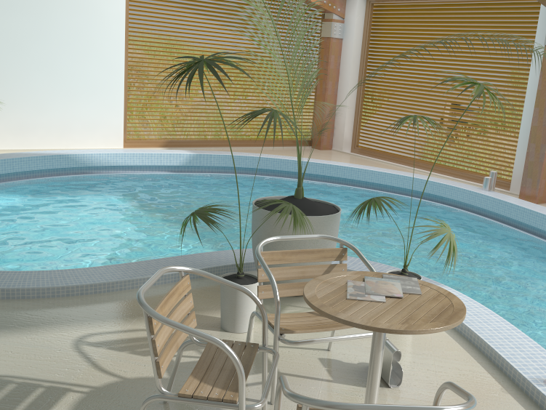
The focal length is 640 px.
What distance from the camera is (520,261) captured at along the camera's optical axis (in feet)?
23.1

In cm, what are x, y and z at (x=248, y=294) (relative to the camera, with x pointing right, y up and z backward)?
(-11, -42, -300)

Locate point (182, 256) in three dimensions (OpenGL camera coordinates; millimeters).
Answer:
(-731, -415, -5234)

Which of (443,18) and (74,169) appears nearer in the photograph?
(74,169)

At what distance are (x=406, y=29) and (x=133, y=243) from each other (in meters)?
7.52

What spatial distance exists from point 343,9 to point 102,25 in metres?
4.70

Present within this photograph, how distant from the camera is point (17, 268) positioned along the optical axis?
567 cm

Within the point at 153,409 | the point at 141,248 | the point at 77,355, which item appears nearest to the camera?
the point at 153,409

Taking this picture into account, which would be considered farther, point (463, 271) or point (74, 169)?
point (74, 169)

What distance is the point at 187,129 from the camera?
61.1 ft

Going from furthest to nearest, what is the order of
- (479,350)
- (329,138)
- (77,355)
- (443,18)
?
(329,138) > (443,18) > (479,350) > (77,355)

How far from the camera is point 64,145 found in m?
10.5

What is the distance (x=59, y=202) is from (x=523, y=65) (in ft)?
23.5

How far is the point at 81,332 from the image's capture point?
389 cm

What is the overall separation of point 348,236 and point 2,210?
3995 mm

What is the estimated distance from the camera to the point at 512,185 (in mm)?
9712

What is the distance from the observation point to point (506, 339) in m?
4.00

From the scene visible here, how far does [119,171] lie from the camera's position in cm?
1036

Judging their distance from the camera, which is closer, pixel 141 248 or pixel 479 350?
pixel 479 350

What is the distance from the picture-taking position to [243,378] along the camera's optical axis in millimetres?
2448

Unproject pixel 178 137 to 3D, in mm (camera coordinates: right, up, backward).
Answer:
(-2692, 1936, -18692)

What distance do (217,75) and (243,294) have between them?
1335mm

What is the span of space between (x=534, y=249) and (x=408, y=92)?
5.18 metres
